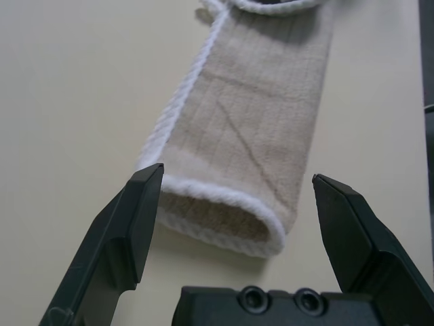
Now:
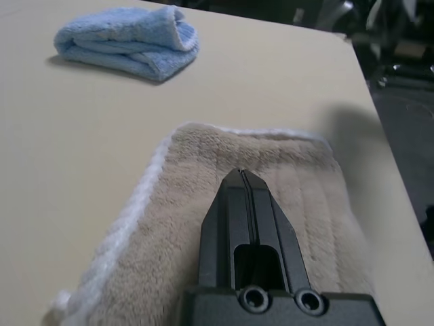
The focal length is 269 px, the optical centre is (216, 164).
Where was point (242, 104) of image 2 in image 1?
out of view
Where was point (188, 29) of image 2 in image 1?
out of view
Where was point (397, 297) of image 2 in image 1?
[381, 56]
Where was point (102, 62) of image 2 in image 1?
out of view
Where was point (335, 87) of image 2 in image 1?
out of view
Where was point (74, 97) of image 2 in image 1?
out of view
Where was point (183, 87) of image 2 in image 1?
out of view
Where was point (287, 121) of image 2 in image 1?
out of view
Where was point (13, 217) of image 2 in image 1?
[134, 12]
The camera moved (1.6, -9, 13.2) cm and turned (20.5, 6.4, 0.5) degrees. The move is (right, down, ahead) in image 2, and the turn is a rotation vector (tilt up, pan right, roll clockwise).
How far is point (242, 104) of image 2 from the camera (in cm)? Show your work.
In image 1: out of view, so can't triangulate
Depth ≈ 30.0 cm
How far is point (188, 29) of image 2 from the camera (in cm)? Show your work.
In image 1: out of view, so can't triangulate
Depth ≈ 34.9 cm
